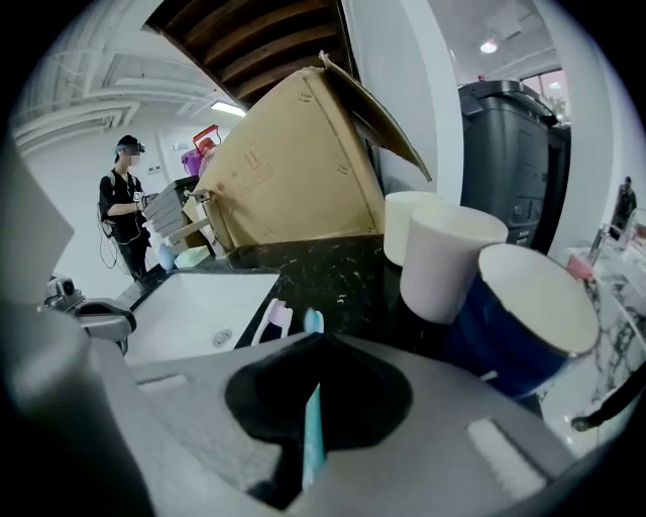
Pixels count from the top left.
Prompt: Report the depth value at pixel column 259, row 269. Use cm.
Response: 27.7

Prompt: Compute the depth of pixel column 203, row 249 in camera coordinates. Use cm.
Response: 37.9

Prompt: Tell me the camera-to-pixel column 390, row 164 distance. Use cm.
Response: 96.8

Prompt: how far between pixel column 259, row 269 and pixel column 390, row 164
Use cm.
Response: 116.0

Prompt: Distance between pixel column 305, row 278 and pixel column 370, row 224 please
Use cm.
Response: 17.3

